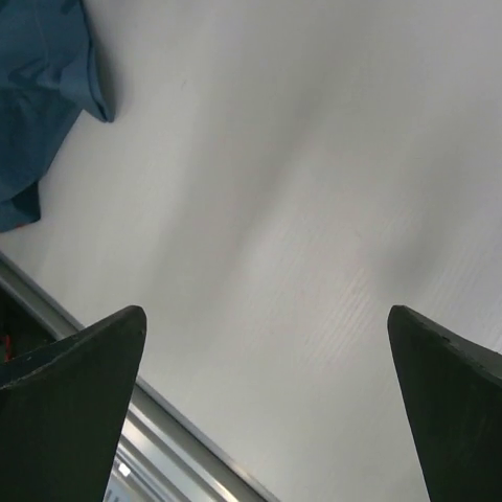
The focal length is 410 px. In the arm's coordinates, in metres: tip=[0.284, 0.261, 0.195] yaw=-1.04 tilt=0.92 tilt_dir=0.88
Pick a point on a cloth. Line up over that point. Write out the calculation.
Cloth: pixel (19, 68)
Spot straight below the gripper: (362, 277)
Error right in the picture: about -0.318 m
Error up in the picture: about 0.188 m
Picture right, in the arm's axes = (cos(yaw), sin(yaw)) = (cos(-1.04), sin(-1.04)) = (0.506, -0.862)
Picture up, in the arm's axes = (-sin(yaw), cos(yaw)) = (0.862, 0.506)
Move = error right * picture right + error up * picture up = -0.318 * (0.506, -0.862) + 0.188 * (0.862, 0.506) = (0.001, 0.369) m
Goal = tip + move = (0.284, 0.261) + (0.001, 0.369) = (0.285, 0.630) m
Distance to move = sqrt(0.001^2 + 0.369^2) = 0.369 m
Already lined up (within 0.02 m)? 0.369 >= 0.02, so no
